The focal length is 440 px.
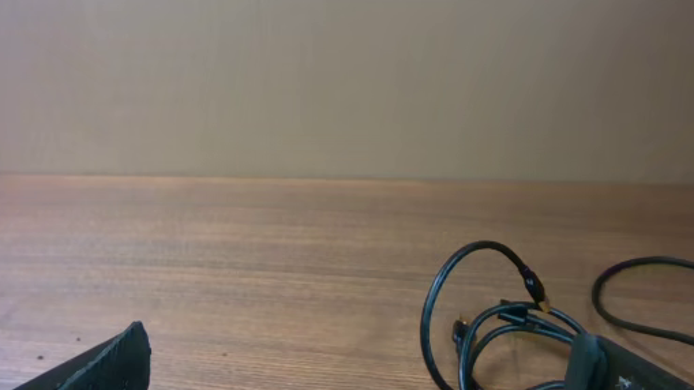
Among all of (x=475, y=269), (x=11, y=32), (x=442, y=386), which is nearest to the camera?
(x=442, y=386)

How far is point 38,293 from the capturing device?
1.436 ft

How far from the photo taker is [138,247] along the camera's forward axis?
0.506 metres

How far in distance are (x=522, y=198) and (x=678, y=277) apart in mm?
196

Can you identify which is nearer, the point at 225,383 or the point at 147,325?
the point at 225,383

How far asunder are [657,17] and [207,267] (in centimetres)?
57.9

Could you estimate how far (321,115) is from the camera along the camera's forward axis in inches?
24.26

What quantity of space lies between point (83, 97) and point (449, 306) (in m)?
0.605

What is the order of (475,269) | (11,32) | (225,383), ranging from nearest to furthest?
(225,383) < (475,269) < (11,32)

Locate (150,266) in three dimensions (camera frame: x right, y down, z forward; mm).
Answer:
(-205, 75, 470)

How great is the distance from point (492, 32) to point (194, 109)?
0.421 meters

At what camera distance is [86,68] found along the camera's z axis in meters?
0.644

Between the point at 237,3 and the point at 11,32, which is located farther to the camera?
the point at 11,32

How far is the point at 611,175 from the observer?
0.583 meters

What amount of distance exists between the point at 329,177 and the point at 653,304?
0.425 meters

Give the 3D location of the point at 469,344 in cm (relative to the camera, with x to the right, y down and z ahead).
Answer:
(8.9, 10.8, 31.7)

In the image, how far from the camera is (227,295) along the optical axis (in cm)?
41.9

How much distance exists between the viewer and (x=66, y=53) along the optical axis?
639 mm

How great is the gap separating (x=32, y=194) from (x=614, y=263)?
0.760m

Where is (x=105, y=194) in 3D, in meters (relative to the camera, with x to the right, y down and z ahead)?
(-0.343, -0.001, 0.641)

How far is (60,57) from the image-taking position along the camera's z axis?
25.30 inches

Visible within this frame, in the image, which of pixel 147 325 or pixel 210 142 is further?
pixel 210 142

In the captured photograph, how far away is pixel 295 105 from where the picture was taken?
61.7cm
